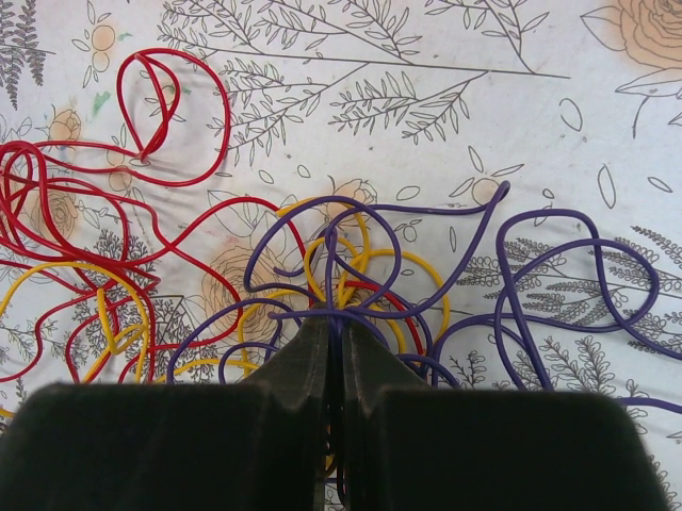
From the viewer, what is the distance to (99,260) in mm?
179

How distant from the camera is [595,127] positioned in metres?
0.12

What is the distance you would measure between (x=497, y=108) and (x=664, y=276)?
7.1cm

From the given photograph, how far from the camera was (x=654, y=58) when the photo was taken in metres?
0.12

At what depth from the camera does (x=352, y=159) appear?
149 mm

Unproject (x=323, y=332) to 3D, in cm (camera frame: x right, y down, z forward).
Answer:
(-0.5, 2.0, 11.3)

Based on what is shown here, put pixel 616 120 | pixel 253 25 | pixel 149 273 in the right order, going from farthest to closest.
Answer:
pixel 149 273 > pixel 253 25 > pixel 616 120

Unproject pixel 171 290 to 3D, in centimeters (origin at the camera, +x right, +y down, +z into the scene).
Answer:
(-7.2, 1.3, 17.7)

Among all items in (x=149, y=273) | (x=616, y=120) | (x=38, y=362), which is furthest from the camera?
(x=38, y=362)

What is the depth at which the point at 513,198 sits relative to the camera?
13.4 centimetres

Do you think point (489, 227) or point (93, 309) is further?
point (93, 309)

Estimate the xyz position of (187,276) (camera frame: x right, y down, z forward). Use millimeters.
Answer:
(-64, 7, 174)

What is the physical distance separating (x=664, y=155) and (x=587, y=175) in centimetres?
2.0

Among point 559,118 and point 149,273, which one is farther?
point 149,273

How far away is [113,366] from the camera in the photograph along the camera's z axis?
0.621 feet

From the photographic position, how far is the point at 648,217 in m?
0.12

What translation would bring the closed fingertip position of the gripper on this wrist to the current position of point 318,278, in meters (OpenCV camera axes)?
(-0.007, -0.012, 0.006)

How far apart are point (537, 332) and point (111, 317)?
0.18 meters

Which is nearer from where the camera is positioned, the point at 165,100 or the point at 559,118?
the point at 559,118

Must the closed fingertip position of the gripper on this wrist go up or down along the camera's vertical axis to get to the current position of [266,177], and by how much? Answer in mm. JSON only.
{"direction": "up", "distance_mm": 51}

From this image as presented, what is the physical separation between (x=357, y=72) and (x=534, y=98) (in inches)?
2.33

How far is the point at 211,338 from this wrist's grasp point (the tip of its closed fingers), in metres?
0.06

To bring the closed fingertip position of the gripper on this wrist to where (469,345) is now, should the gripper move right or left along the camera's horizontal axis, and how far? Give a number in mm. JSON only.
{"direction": "right", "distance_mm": 45}

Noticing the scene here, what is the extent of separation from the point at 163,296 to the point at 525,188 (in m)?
0.15

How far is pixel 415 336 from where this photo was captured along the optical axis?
14.5 centimetres

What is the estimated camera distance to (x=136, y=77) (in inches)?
6.90

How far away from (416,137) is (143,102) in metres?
0.12
